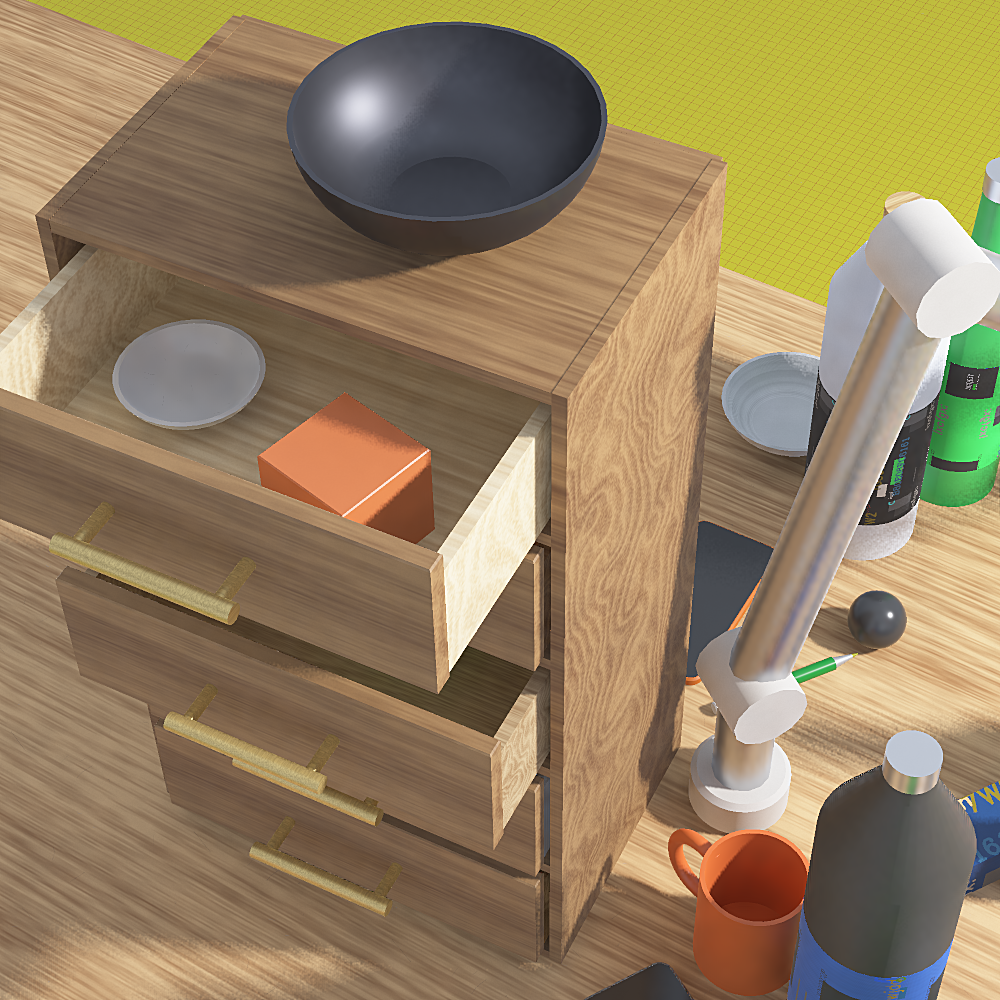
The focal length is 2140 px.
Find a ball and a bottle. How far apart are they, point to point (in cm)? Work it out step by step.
Ball: at (877, 619), depth ~ 153.3 cm
Bottle: at (884, 881), depth ~ 114.8 cm
Offset in the image plane ~ 13.6 cm
Depth offset = 153.3 - 114.8 = 38.5 cm
Distance = sqrt(offset in the image plane**2 + depth offset**2) = sqrt(13.6**2 + 38.5**2) = 40.8 cm
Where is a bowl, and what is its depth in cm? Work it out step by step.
Position in the image: (447, 135)
Edge pixels: (288, 139), (603, 139)
Apparent span = 603 - 288 = 315 px
True span ~ 15.6 cm
Depth = focal length * true span / apparent span = 2140 * 15.6 / 315 = 106.0 cm
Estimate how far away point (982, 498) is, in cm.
166.0
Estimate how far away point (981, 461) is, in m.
1.621
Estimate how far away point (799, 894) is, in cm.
136.6
